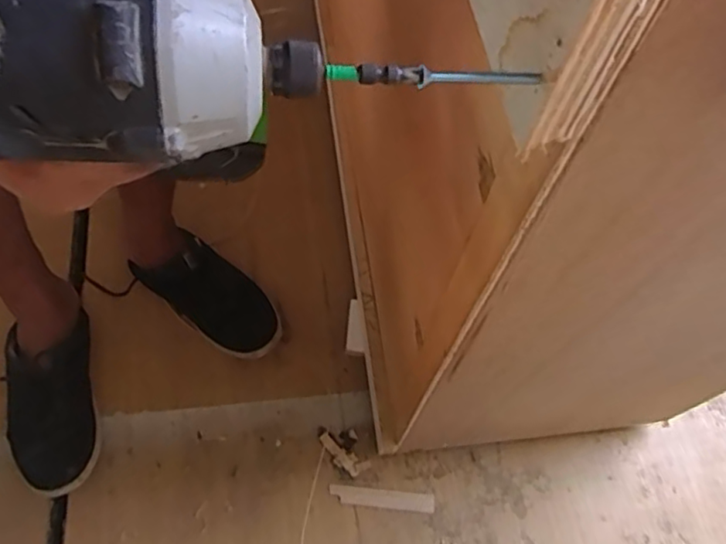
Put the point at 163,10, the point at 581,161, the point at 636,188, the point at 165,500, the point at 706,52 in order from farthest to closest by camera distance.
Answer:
the point at 165,500, the point at 636,188, the point at 581,161, the point at 706,52, the point at 163,10

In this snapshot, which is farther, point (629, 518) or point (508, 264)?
point (629, 518)

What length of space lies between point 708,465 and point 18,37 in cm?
91.0

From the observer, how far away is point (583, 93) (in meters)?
0.22

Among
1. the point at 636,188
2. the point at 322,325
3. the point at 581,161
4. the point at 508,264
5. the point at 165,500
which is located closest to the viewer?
the point at 581,161

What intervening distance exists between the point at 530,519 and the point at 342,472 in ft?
0.81

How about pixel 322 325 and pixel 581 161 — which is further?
pixel 322 325

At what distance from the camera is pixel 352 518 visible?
748 millimetres

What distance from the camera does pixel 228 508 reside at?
746 millimetres

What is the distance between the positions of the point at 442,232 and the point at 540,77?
0.770 feet

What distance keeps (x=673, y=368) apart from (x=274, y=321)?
0.50 metres

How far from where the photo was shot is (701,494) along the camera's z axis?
30.85 inches

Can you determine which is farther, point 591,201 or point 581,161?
point 591,201

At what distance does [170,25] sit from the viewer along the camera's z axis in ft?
0.54

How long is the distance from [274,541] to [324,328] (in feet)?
0.94

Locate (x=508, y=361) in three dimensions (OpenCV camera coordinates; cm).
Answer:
(11.7, 7.2, 48.0)

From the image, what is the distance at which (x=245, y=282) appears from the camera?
84.6 centimetres

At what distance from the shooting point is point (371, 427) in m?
0.79

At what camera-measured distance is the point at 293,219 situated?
952 mm

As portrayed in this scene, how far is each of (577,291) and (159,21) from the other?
0.975 ft

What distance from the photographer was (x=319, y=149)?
3.319 feet

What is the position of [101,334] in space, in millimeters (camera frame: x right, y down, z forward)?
(-371, 89, 846)

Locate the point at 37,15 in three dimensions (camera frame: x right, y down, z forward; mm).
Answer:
(-87, -69, 160)
